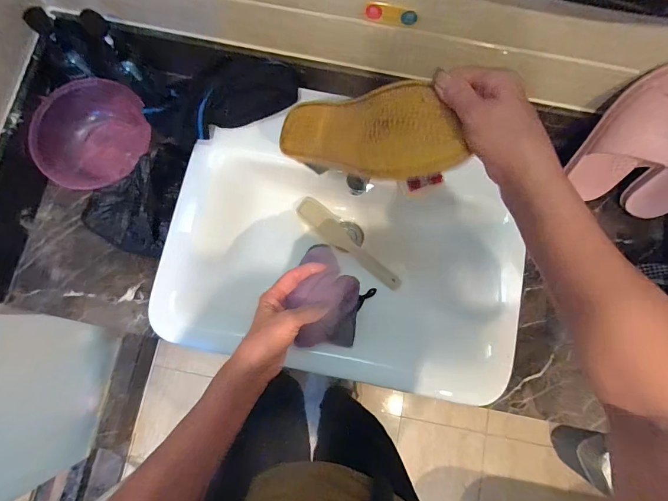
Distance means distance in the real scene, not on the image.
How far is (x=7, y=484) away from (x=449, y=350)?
3.312 ft

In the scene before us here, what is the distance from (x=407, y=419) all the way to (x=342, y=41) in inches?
40.75

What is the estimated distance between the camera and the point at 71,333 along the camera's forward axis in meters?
0.84

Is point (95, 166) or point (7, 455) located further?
point (7, 455)

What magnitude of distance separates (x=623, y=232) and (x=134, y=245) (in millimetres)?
811

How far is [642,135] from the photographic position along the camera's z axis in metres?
0.47

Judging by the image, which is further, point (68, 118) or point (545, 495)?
point (545, 495)

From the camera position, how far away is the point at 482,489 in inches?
41.47

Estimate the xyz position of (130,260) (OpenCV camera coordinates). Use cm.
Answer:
(-33.8, 1.7, 58.0)

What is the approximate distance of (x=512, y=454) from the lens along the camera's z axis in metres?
1.06

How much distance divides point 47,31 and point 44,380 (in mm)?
733

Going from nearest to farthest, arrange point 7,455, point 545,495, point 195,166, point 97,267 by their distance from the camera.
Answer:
point 195,166 < point 97,267 < point 7,455 < point 545,495

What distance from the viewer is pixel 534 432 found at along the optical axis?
1.07 metres

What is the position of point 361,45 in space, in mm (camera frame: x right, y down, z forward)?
(39, -291, 497)

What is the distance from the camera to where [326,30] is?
48.9 cm

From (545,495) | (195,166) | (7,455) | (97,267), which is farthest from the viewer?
(545,495)

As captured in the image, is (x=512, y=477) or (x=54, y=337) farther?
(x=512, y=477)

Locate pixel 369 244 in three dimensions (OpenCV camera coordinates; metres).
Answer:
(0.064, -0.011, 0.629)

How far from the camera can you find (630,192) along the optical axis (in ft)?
1.87

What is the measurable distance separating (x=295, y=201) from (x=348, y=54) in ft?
0.80

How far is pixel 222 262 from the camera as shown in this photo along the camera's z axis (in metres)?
0.55

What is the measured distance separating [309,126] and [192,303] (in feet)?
1.02

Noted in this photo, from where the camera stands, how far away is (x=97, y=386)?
0.96 m
